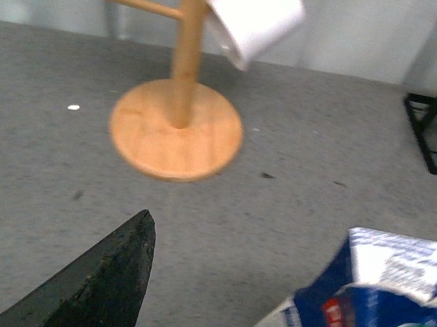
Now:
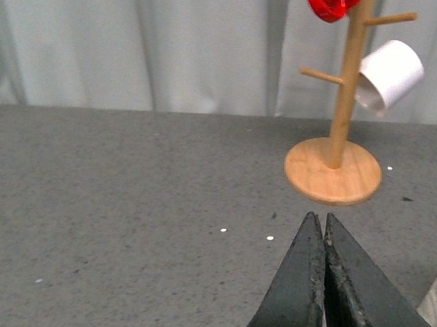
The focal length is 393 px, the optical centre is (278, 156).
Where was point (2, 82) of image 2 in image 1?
out of view
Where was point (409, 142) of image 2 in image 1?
[289, 93]
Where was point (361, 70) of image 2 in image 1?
[209, 0]
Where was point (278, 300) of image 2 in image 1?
on the gripper
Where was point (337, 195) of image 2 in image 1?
[173, 168]
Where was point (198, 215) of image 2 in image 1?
out of view
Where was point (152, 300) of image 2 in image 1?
out of view
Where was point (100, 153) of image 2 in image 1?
out of view
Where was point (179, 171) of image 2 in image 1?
out of view
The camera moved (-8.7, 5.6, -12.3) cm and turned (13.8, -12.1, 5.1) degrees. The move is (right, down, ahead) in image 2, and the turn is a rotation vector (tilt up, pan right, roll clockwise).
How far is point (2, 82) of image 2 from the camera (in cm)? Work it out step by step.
Match in image 1: out of view, so can't triangulate
Estimated depth ≈ 61.4 cm
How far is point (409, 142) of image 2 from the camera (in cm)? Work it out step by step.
Match in image 1: (289, 93)
Lens distortion: small
Corrected for the turn = (289, 93) rotated by (-13.8, 12.1, -5.1) degrees = (372, 184)
Parallax in y = 184 − 142 = 42 px
Pixels from centre = 184 − 156 = 28 px
Depth = (focal length × move down − pixels from centre × move ahead) / parallax = (393 × 5.6 − 28 × (-12.3)) / 42 = (2200.8 − (-344.4)) / 42 = 2545.2 / 42 = 60.6 cm
